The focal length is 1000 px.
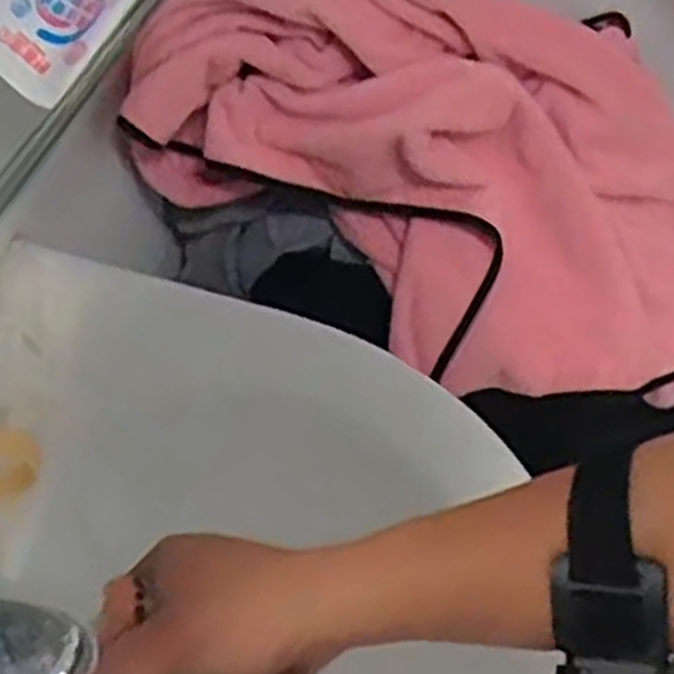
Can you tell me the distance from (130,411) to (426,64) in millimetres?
290

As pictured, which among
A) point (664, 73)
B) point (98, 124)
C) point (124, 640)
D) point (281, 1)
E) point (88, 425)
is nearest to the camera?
point (124, 640)

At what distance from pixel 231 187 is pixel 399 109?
0.147 m

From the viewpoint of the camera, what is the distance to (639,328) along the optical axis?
700 millimetres

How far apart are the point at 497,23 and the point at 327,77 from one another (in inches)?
4.72

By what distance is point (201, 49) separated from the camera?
2.155ft

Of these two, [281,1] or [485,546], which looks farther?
[281,1]

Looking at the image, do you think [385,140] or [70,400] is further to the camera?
[385,140]

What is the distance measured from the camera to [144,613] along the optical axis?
385mm

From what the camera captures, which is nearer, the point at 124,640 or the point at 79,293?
the point at 124,640

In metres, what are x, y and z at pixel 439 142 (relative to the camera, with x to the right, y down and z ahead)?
(0.068, -0.129, 0.655)

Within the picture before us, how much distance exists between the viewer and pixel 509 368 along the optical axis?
70.3cm

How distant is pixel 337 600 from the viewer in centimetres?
36.0

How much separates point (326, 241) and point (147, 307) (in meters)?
0.219

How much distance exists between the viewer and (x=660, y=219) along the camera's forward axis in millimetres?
713

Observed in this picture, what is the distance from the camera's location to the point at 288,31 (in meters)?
0.645

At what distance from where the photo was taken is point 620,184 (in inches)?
28.19

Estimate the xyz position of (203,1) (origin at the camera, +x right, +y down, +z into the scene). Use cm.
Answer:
(-8.7, -21.7, 63.9)

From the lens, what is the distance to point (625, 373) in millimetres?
701

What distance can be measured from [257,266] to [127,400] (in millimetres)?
271

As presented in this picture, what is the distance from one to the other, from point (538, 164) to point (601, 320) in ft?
0.388

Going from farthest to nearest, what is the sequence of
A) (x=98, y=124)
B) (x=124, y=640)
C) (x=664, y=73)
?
(x=664, y=73) → (x=98, y=124) → (x=124, y=640)

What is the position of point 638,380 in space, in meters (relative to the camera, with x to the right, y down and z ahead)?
(0.213, 0.030, 0.704)
